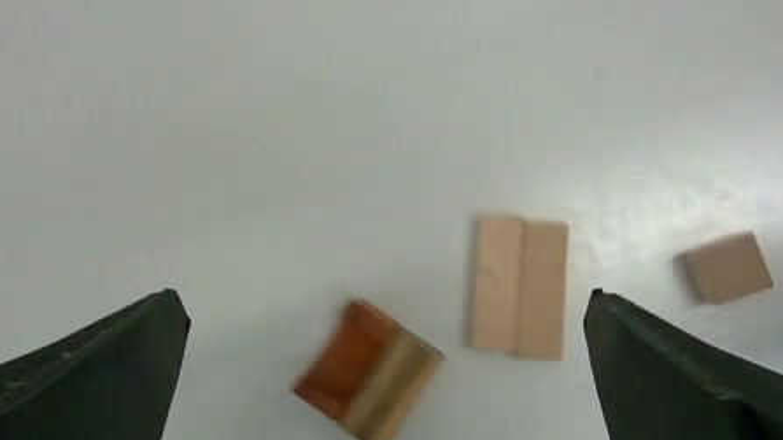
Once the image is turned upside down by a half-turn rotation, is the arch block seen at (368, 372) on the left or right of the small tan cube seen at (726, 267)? Right.
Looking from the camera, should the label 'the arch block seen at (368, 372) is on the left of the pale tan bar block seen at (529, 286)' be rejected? No.
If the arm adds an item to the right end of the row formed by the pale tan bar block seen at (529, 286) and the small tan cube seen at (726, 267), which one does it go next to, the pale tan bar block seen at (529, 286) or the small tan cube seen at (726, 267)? The small tan cube.
